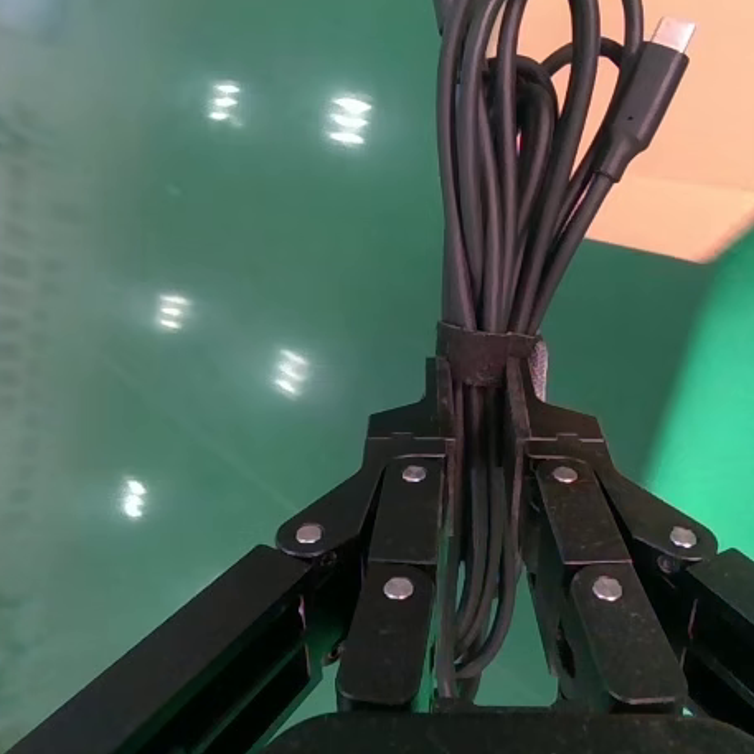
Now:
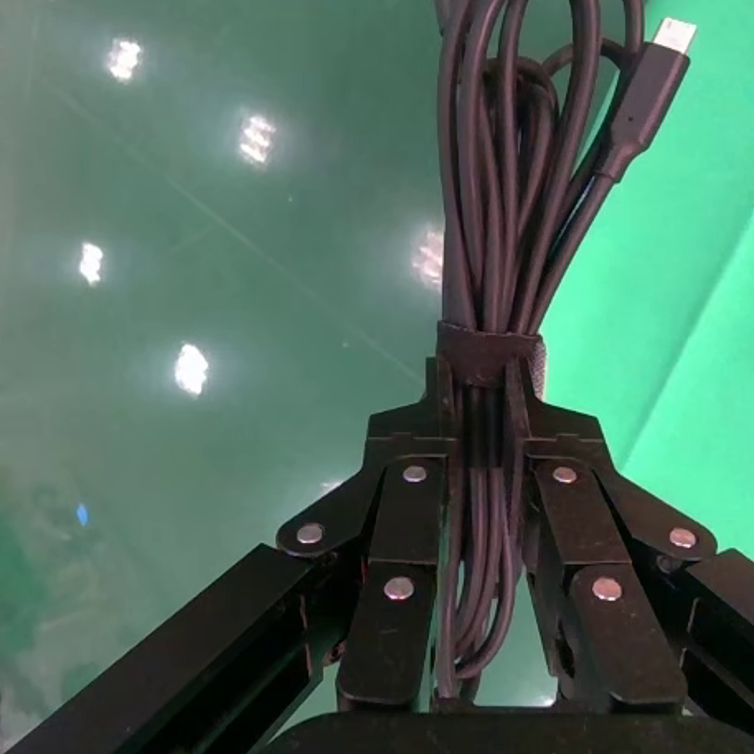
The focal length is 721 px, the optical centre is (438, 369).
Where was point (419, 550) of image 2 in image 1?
on the gripper
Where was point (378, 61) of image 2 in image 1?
hidden
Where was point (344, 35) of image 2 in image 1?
hidden
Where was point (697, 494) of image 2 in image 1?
out of view
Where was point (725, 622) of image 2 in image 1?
on the gripper
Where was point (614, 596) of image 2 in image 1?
on the gripper
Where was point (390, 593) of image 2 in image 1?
on the gripper
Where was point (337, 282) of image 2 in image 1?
hidden
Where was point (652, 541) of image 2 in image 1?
on the gripper
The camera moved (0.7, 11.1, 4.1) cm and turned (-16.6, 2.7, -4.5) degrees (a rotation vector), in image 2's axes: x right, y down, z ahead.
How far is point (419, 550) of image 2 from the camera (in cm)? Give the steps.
Match in image 1: it moves with the camera, so can't triangulate
Estimated depth ≈ 10.2 cm
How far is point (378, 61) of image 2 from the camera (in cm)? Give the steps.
Match in image 1: hidden, so can't triangulate
Estimated depth ≈ 44.2 cm
